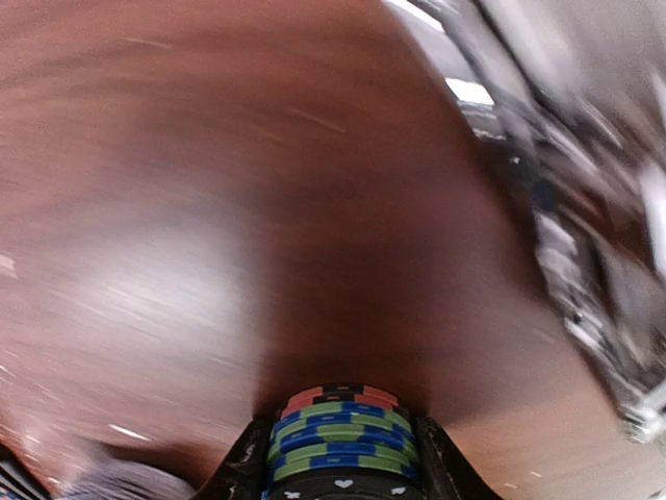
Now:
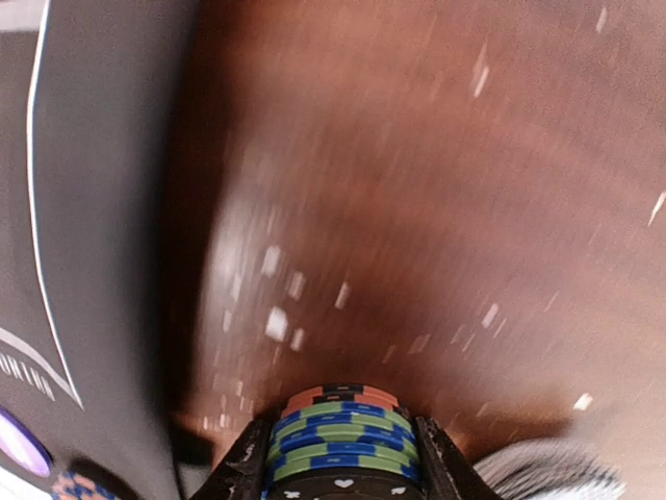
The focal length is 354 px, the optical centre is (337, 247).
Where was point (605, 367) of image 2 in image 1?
[100, 400]
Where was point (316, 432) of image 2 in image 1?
on the gripper
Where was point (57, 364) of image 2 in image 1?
out of view
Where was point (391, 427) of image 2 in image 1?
on the gripper
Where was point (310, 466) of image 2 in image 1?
on the gripper
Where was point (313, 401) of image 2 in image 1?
on the gripper
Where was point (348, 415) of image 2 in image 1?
on the gripper
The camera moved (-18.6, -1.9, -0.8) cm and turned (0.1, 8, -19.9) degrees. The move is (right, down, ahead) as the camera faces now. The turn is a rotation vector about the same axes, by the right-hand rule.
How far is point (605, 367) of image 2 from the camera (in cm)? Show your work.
In image 1: (100, 400)
Lens distortion: too large to triangulate
Depth ≈ 8.6 cm
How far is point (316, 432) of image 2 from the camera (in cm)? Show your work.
In image 1: it moves with the camera, so can't triangulate
Depth ≈ 7.2 cm
